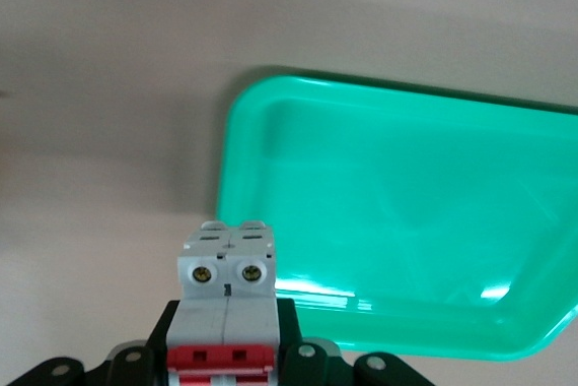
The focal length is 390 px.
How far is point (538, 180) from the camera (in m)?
0.297
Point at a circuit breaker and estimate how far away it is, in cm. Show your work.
Position in the image: (226, 313)
Opposite edges: (171, 319), (278, 319)
Span in the image = 278 - 171 = 107 px
True span ≈ 3.7 cm
Distance = focal length * true span / span in the image = 390 * 3.7 / 107 = 13.5 cm
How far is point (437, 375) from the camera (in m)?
0.451
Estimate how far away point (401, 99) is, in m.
0.242
